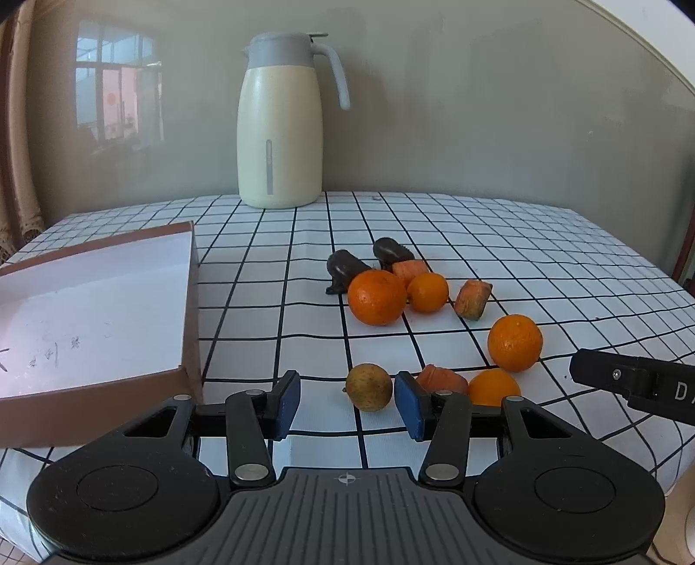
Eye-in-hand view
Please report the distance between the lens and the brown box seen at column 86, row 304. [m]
Estimated at 0.233 meters.

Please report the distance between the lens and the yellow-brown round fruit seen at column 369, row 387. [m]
Estimated at 0.160 meters.

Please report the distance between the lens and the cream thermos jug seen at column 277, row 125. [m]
Estimated at 0.391 meters.

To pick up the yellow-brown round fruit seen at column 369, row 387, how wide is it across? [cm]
Around 2.7 centimeters across.

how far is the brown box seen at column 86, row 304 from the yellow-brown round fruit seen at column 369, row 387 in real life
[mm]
Estimated: 270 millimeters.

